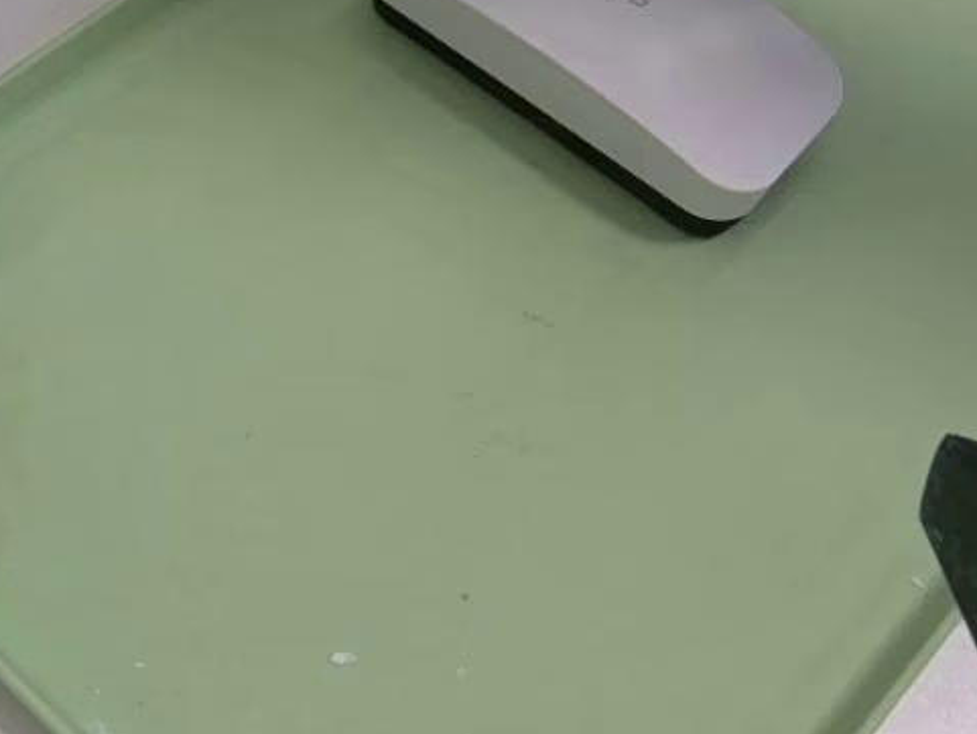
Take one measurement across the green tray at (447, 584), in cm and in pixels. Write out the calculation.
Physical span: about 26.9 cm
Opposite edges: (107, 12), (931, 645)
Span in the image = sqrt((931 - 107)^2 + (645 - 12)^2) = 1039 px
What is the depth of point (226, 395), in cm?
32.0
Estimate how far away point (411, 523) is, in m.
0.309
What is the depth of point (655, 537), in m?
0.312
